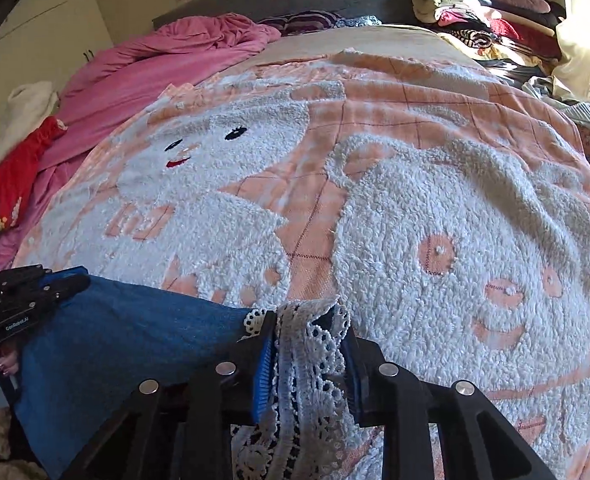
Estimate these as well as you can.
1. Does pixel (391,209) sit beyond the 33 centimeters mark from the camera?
no
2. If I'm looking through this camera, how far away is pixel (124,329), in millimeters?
123 millimeters
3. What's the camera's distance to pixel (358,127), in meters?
0.227 meters
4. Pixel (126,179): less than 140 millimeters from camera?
no
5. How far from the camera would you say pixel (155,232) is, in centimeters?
21.0 centimeters
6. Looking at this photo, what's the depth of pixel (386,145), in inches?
7.7 inches
